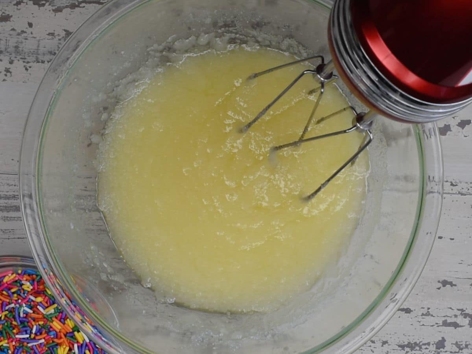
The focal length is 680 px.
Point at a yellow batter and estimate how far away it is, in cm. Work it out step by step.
Pixel: (228, 183)
Edge pixels: (137, 93), (321, 274)
Apparent span = √((321 − 137)² + (274 − 93)²) = 258 px
True span ≈ 17.3 cm
Distance from the camera = focal length × true span ÷ apparent span = 680 × 17.3 ÷ 258 = 45.6 cm
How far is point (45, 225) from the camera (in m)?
0.433
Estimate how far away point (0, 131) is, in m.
0.475
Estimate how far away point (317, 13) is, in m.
0.446
